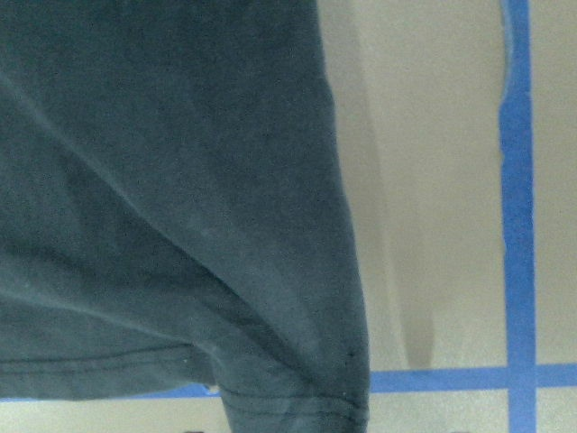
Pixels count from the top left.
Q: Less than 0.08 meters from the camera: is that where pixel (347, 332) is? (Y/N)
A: N.
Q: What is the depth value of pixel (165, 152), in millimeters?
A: 142 millimeters.
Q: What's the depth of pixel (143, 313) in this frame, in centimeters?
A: 15.4 centimeters.
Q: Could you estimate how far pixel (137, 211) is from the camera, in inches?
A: 5.9 inches.
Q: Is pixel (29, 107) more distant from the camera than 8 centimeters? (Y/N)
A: Y.
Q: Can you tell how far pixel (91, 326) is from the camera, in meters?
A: 0.170 meters.
